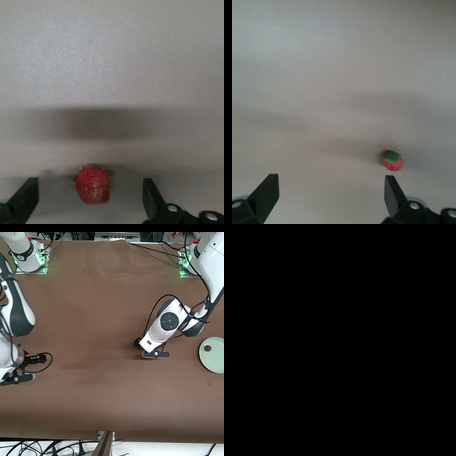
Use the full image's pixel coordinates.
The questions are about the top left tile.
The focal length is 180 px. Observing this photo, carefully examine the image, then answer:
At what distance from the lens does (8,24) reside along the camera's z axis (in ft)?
0.464

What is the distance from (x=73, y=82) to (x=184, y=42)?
0.103 meters

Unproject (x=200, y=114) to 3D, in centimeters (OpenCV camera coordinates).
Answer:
(8.1, 0.2, 17.1)

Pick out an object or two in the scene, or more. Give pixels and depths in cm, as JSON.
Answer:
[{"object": "strawberry", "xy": [92, 185], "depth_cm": 15.1}]

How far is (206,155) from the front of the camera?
0.176m

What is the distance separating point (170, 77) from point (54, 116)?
10.8 cm

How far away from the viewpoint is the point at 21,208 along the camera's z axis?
4.59 inches

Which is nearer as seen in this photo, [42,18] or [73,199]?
[42,18]

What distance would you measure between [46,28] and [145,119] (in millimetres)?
114

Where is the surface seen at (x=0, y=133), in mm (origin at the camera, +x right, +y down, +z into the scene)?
(-97, 19, 151)

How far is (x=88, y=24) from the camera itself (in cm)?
14.9

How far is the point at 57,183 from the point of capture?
0.162 m

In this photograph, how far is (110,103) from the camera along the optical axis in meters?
0.159

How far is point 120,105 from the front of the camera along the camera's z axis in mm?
161

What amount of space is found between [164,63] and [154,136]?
6.6 centimetres

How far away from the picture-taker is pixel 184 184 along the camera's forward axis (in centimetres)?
17.8

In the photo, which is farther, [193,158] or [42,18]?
[193,158]
